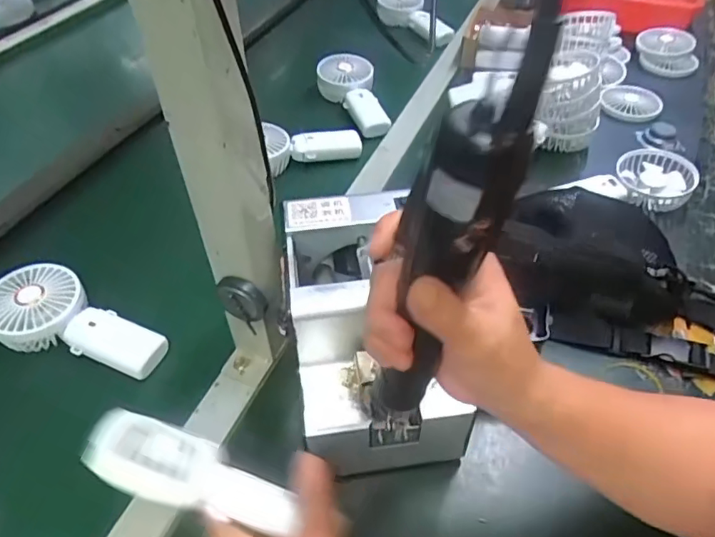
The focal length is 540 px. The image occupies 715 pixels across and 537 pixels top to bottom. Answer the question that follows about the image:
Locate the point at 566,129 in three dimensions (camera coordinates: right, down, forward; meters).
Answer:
(0.264, -0.175, 0.686)

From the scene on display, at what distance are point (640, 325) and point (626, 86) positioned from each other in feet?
1.408

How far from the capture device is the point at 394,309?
0.290 metres

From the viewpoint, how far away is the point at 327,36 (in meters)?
1.089

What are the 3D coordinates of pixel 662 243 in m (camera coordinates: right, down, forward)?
(0.297, -0.025, 0.531)

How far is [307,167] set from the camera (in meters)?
0.735

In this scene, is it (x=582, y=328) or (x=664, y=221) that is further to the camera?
(x=664, y=221)

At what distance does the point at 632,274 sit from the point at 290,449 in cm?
33.9

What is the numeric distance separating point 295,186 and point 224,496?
1.540ft

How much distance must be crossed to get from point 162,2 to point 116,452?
0.904ft

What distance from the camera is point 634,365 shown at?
19.75 inches

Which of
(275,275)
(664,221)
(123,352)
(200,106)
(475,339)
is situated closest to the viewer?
(475,339)

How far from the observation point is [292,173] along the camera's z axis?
73.8cm

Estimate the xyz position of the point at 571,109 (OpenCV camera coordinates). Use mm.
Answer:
(261, -194, 666)

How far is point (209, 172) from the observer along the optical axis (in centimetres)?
37.0

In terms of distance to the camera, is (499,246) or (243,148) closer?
(243,148)

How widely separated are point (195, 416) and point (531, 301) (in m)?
0.331

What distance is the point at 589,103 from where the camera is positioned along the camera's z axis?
2.205 ft

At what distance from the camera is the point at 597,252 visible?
0.494m

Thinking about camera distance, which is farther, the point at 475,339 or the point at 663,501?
the point at 663,501

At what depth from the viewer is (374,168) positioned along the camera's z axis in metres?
0.705

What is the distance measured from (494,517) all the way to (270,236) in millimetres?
283

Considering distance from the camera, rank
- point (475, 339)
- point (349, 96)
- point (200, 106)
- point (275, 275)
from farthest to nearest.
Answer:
point (349, 96)
point (275, 275)
point (200, 106)
point (475, 339)
